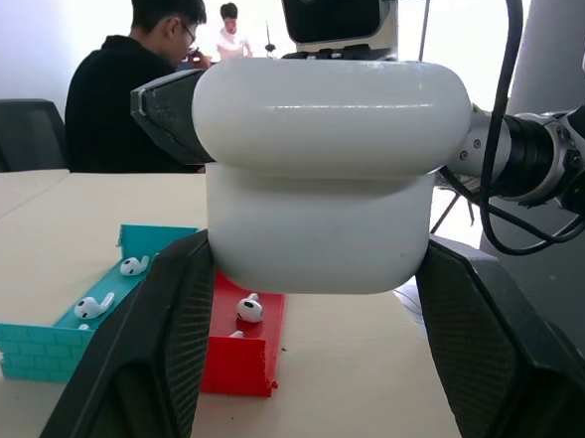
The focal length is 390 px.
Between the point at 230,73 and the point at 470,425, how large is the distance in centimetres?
7.7

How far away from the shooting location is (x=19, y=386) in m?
0.23

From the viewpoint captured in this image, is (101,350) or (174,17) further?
(174,17)

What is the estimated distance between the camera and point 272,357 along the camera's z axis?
26.3cm

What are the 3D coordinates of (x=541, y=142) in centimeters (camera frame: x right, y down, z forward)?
(16.6, -5.1, 25.9)

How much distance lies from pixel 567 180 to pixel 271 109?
27.5cm

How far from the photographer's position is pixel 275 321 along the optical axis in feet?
1.01

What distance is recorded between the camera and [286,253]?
0.273 ft

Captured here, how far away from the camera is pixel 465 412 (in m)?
0.07

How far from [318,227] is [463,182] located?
234mm

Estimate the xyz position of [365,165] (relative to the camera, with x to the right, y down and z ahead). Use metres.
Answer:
(0.013, -0.010, 0.072)

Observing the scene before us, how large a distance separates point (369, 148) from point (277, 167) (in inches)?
0.67

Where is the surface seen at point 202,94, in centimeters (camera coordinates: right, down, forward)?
(-1.7, -2.3, 7.2)

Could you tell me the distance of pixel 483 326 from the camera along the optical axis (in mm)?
65

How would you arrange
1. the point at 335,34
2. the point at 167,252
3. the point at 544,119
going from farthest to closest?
the point at 544,119
the point at 335,34
the point at 167,252

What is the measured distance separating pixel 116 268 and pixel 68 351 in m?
0.16

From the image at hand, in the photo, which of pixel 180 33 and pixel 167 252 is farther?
pixel 180 33

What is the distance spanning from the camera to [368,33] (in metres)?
0.16

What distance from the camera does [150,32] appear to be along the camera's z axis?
3.360 feet

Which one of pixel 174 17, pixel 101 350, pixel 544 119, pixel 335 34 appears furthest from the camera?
pixel 174 17

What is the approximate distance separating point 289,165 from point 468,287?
0.04m

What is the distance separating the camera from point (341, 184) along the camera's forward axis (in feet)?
0.26
